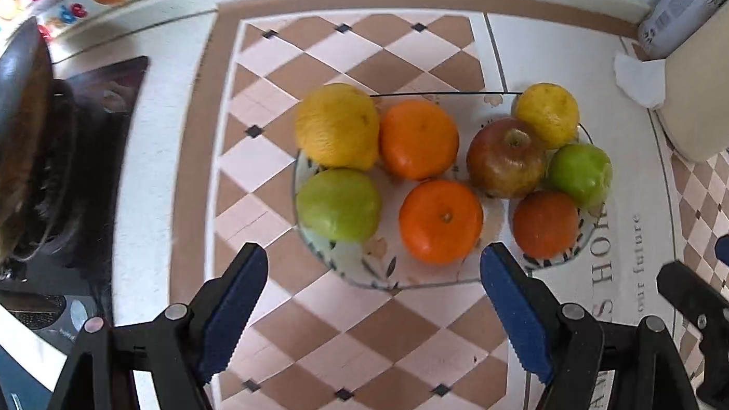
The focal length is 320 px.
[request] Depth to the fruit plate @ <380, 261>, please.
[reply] I'd say 24.3 cm.
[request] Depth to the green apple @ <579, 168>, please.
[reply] I'd say 21.6 cm.
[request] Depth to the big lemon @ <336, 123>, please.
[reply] I'd say 20.8 cm.
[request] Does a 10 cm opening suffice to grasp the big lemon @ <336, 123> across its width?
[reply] yes
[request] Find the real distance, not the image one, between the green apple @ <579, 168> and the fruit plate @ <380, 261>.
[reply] Somewhere around 17.7 cm.
